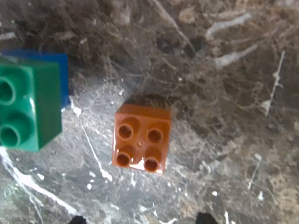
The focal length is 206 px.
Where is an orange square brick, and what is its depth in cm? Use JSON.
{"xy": [140, 137], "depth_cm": 11.7}
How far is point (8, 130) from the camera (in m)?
0.078
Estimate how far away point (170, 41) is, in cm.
11.9
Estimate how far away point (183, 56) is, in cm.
12.0
